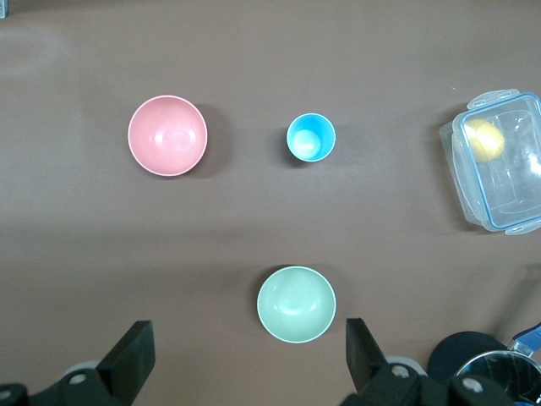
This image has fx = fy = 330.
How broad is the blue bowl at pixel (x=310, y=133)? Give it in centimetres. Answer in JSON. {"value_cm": 8.3}
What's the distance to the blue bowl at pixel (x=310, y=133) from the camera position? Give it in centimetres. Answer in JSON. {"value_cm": 58.5}
